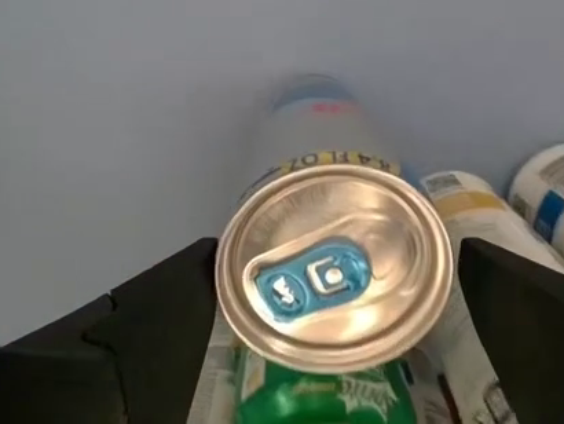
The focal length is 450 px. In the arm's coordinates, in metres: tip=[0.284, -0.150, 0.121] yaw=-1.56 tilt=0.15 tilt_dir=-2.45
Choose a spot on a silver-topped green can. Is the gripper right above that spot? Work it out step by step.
Silver-topped green can: at (334, 271)
Where the gripper would land: (341, 257)
Offset right in the image ≈ -0.004 m
Offset up in the image ≈ 0.005 m, ignoring height (the point only appears below the landing spot because of the viewpoint)
Image right, in the arm's axes = (cos(yaw), sin(yaw)) = (cos(-1.56), sin(-1.56)) = (0.011, -1.000)
Image up, in the arm's axes = (-sin(yaw), cos(yaw)) = (1.000, 0.011)
Move = offset right * image right + offset up * image up = -0.004 * (0.011, -1.000) + 0.005 * (1.000, 0.011) = (0.005, 0.004) m
Target = tip + move = (0.284, -0.150) + (0.005, 0.004) = (0.289, -0.146) m
Length of the move = sqrt(0.005^2 + 0.004^2) = 0.006 m
Lined up (within 0.02 m)? 0.006 < 0.02, so yes
